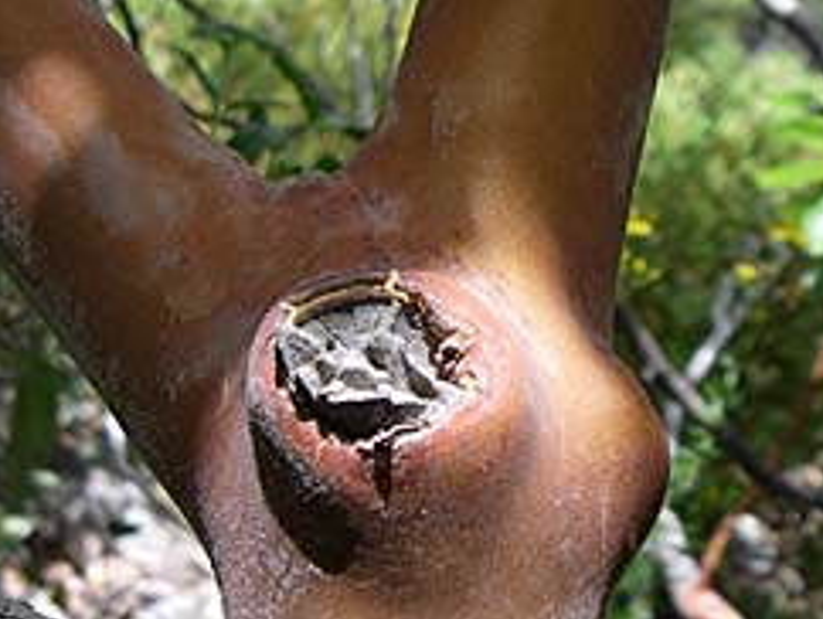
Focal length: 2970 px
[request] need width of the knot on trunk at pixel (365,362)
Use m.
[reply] Somewhere near 0.039 m.
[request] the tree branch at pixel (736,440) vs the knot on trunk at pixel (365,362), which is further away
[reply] The tree branch sits farther back.
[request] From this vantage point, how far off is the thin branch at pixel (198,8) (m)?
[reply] Around 1.066 m.
